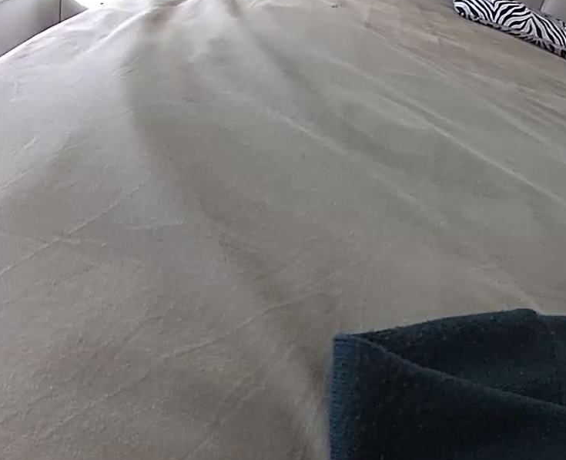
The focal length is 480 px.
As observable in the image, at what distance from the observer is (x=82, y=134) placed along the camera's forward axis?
24.3 cm

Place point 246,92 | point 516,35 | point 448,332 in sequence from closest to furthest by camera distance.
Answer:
point 448,332
point 246,92
point 516,35

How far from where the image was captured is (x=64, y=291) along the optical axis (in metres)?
0.154

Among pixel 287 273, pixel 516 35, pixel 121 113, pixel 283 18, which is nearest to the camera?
pixel 287 273

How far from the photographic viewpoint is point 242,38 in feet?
1.442

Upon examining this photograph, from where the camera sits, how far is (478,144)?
1.113 feet

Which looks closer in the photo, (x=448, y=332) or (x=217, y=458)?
(x=217, y=458)

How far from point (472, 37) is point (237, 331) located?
982 millimetres

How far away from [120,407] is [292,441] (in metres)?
0.051

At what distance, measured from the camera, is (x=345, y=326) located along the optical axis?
6.44 inches

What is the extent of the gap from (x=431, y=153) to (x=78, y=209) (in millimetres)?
217

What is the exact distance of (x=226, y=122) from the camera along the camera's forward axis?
27.7 centimetres

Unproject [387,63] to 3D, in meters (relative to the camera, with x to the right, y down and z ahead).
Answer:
(0.101, -0.178, 0.462)

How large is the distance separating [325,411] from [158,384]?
51 millimetres

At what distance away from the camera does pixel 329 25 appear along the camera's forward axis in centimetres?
55.1

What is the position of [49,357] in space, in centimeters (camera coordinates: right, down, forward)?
(-7.4, 3.5, 13.2)

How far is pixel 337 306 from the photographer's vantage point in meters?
0.171

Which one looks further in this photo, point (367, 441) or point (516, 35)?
point (516, 35)

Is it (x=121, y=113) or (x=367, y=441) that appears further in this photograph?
(x=121, y=113)

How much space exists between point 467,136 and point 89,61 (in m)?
0.303

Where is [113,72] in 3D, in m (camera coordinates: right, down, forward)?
(-0.125, -0.123, 0.322)

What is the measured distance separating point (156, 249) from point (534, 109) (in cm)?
49.8

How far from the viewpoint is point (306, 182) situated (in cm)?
23.7
